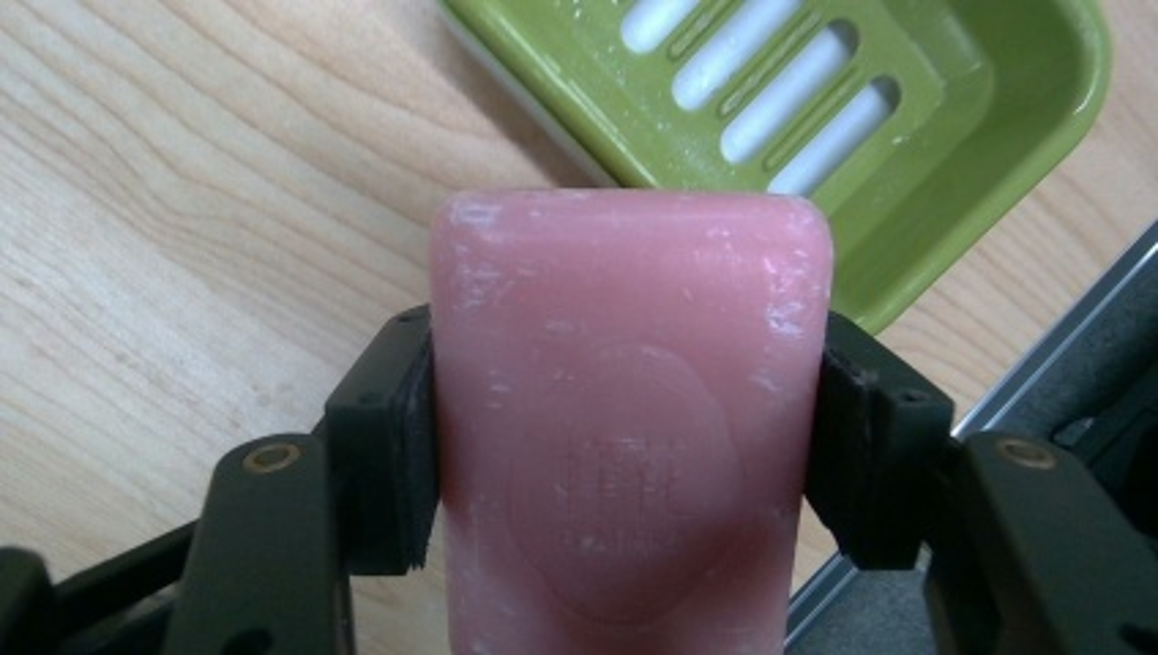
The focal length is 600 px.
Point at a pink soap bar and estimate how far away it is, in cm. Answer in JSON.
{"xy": [629, 304], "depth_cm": 7.4}
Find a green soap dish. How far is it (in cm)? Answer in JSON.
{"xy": [891, 107], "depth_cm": 14.0}
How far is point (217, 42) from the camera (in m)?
0.131
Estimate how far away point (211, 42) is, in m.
0.131
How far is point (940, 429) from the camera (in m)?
0.071
